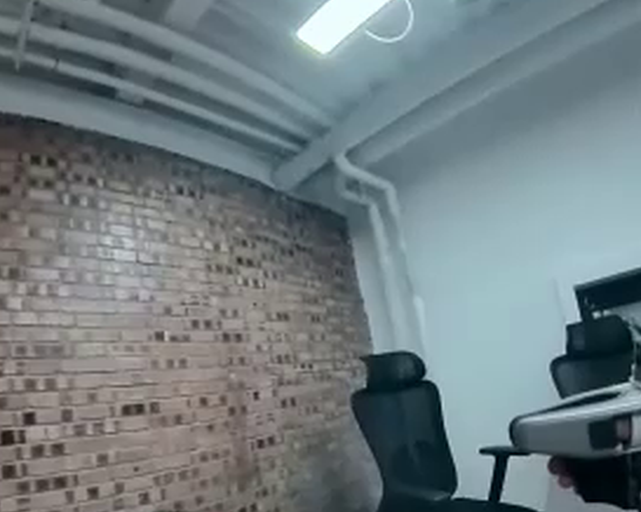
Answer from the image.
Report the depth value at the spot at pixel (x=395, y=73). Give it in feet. Around 8.5 ft.
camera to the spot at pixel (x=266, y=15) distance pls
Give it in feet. It's 6.3 ft away.
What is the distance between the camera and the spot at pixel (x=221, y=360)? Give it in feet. I'd estimate 5.2 ft.
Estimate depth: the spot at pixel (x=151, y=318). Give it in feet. Somewhere near 4.5 ft.
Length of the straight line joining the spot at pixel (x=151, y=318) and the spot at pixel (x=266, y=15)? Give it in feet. 5.8 ft or so.
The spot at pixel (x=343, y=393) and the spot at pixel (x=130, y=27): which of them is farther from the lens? The spot at pixel (x=343, y=393), it's more distant.
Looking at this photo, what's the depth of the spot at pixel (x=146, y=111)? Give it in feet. It's roughly 6.0 ft from the lens.
